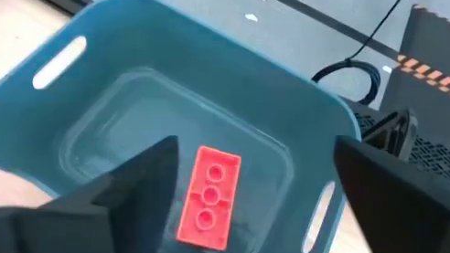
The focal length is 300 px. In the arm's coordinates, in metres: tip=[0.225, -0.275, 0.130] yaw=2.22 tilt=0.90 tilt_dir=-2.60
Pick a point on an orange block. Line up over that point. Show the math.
Orange block: at (208, 195)
Going straight down, the gripper lands at: (225, 200)
Offset right in the image ≈ -0.010 m
Offset up in the image ≈ 0.003 m
Image right, in the arm's axes = (cos(yaw), sin(yaw)) = (cos(2.22), sin(2.22)) = (-0.605, 0.797)
Image up, in the arm's axes = (-sin(yaw), cos(yaw)) = (-0.797, -0.605)
Move = offset right × image right + offset up × image up = -0.010 × (-0.605, 0.797) + 0.003 × (-0.797, -0.605) = (0.004, -0.010) m
Goal = tip + move = (0.225, -0.275) + (0.004, -0.010) = (0.229, -0.285) m
Length of the move = √(0.004² + (-0.010)²) = 0.011 m
Already lined up (within 0.02 m)? 0.011 < 0.02, so yes
